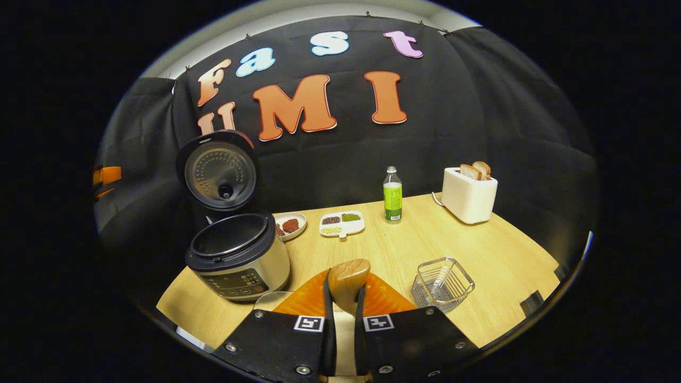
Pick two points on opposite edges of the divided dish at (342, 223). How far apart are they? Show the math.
Actual size ≈ 16.7 cm
Opposite edges: (319, 228), (364, 222)
Size in the image = √((364 − 319)² + (228 − 222)²) = 45 px
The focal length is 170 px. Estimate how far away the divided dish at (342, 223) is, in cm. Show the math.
Distance from the camera = focal length × actual size / size in the image = 170 × 16.7 / 45 = 63.1 cm
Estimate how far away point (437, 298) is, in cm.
23.3
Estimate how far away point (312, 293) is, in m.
0.082
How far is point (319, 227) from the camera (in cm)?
60.6
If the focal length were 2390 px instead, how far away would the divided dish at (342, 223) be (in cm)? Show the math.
Distance from the camera = focal length × actual size / size in the image = 2390 × 16.7 / 45 = 887.0 cm
